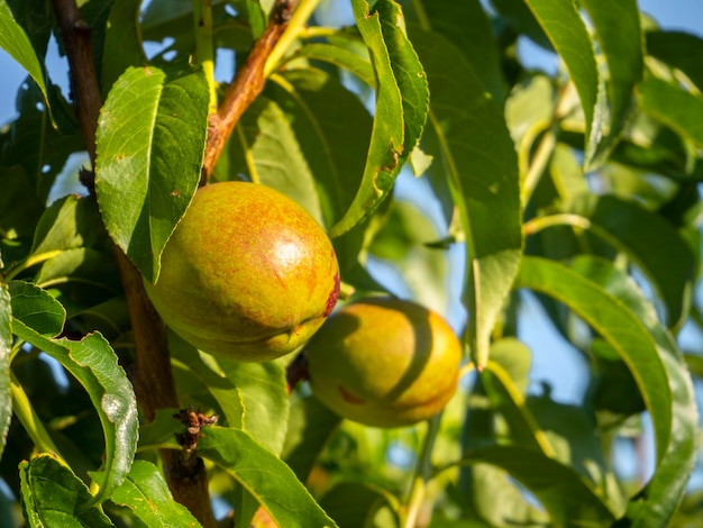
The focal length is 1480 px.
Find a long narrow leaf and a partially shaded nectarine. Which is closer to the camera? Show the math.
Long narrow leaf: pixel (475, 179), depth: about 51.0 cm
Partially shaded nectarine: pixel (246, 274), depth: about 40.6 cm
Compare the depths: 40.6 < 51.0
Closer to the camera: partially shaded nectarine
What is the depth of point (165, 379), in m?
0.44
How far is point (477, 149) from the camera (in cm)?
51.1
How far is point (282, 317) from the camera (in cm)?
41.4
